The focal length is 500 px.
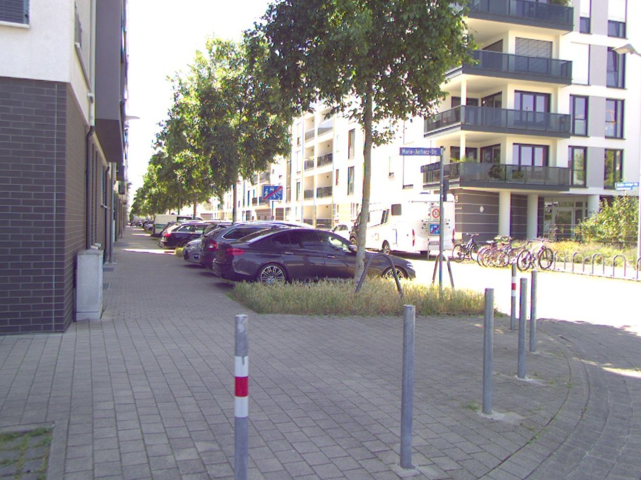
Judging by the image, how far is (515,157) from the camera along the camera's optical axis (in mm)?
29824

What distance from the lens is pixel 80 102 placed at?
7.70 metres

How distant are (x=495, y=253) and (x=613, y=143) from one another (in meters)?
17.5

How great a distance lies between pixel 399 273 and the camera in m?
10.1

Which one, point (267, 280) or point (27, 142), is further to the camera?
point (267, 280)

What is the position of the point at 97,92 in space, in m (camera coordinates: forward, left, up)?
(8.70, 4.06, 2.59)

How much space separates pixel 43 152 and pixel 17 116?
1.61 feet

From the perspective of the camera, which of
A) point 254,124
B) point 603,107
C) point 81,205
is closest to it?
point 81,205

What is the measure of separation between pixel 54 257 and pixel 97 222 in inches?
328

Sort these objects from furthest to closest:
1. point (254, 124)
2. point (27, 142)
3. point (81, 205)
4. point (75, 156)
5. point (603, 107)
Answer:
point (603, 107) > point (254, 124) > point (81, 205) > point (75, 156) > point (27, 142)

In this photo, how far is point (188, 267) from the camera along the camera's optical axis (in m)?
14.0

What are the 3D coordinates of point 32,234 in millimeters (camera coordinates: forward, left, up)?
(5706, 3476, 60)

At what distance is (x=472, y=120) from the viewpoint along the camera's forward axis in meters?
31.4

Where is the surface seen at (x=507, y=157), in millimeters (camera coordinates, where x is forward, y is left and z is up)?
(29410, -10296, 4441)

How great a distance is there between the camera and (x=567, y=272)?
1617 cm

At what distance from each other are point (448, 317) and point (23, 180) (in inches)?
257

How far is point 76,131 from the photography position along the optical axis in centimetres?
757

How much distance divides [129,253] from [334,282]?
11007 mm

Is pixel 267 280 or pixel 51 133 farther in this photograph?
pixel 267 280

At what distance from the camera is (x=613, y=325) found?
849 cm

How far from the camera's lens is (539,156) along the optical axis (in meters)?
31.1

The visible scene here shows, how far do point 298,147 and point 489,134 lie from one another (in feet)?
83.4

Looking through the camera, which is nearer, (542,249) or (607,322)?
(607,322)
